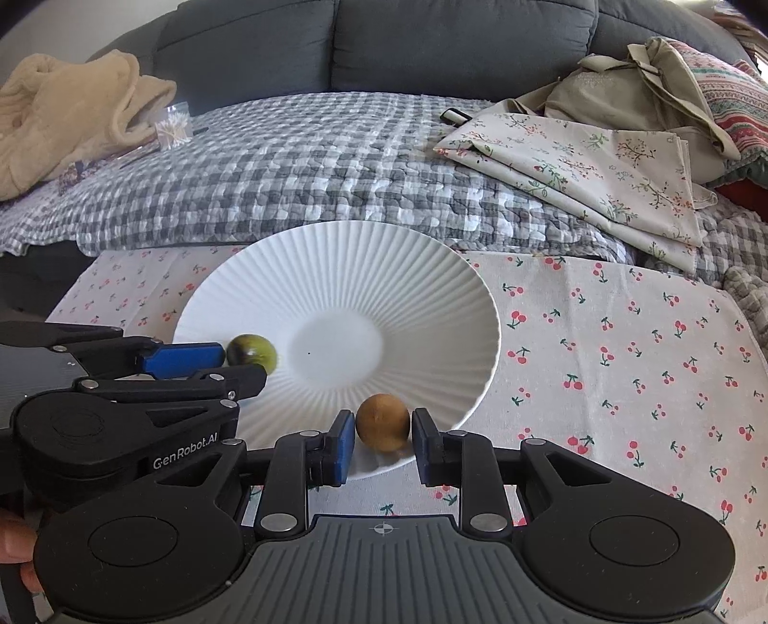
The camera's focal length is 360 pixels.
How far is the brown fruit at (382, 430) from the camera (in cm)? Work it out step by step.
Physical size: about 2.3 cm
Endpoints: (382, 393), (382, 451)
Apparent size = 451 - 393 = 58 px
Distance = focal length * physical size / apparent size = 360 * 2.3 / 58 = 14.3 cm
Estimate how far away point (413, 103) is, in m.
0.59
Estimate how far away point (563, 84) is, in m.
0.47
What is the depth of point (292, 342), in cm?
25.8
